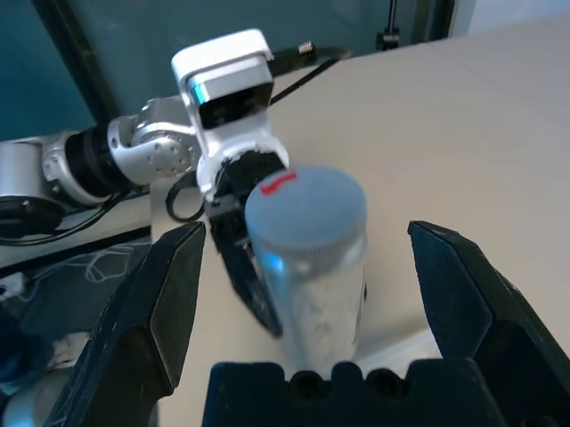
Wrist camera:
Please compare the cap located at (303, 199) and the spot at (61, 50) and say which is nearer to the camera. The cap located at (303, 199).
Give the depth of the spot at (350, 28) relative to the camera. In centimeters, please. ~128.8 cm.
Which object, the spot at (316, 199) or the spot at (167, 25), has more distance to the camera? The spot at (167, 25).
60 cm: is the spot at (30, 112) farther than that from the camera? Yes.
Depth of the spot at (68, 36) from the viewer, in centimeters? ~103.1 cm.
I want to know how far the spot at (555, 22) is from the camera. In centimeters, please. ~78.0 cm.
